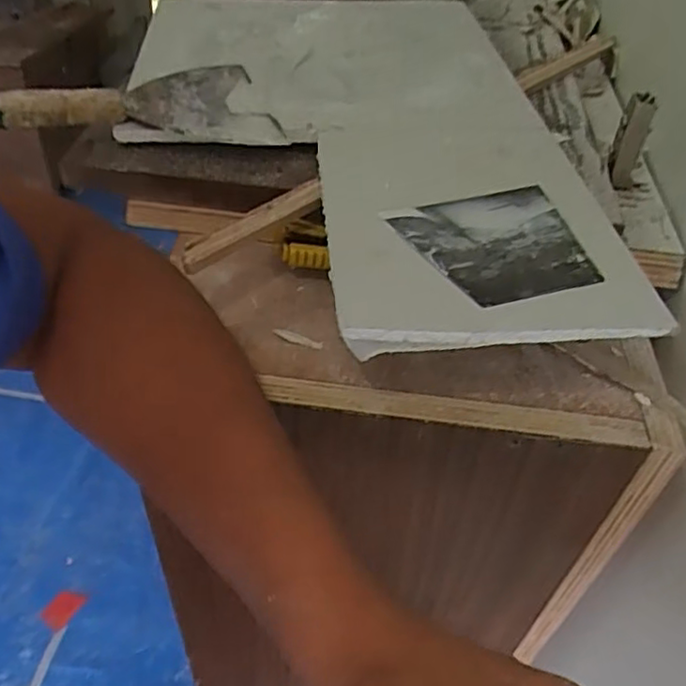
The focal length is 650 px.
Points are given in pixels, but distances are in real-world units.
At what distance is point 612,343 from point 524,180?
118 mm

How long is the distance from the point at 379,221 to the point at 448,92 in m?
0.19

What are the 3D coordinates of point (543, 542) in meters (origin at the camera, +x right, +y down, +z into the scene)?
(0.134, 0.134, 0.438)

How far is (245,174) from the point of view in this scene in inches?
18.04

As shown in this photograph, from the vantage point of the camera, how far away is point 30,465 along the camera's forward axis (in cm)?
218.3

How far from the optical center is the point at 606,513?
408mm

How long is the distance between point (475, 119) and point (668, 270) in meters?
0.17

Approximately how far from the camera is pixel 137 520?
1.99 m

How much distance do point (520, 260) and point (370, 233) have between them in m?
0.09

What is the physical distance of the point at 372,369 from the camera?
38.3cm

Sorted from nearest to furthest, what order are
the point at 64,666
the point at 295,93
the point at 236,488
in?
1. the point at 236,488
2. the point at 295,93
3. the point at 64,666

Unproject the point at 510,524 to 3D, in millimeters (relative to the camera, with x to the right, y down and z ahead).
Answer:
(110, 119, 431)

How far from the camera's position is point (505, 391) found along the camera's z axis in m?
0.38

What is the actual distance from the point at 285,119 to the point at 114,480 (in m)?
1.84

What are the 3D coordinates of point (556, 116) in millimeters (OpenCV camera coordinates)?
(174, -184, 540)

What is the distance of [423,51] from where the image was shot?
1.906 ft

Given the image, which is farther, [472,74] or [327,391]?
[472,74]

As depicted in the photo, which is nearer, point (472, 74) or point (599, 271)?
point (599, 271)

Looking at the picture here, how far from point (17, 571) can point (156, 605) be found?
0.44 m

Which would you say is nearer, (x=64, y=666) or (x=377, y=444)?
(x=377, y=444)

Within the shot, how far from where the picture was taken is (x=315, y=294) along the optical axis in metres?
0.43

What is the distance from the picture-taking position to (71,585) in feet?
6.07

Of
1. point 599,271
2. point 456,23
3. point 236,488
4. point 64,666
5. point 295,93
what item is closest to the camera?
point 236,488
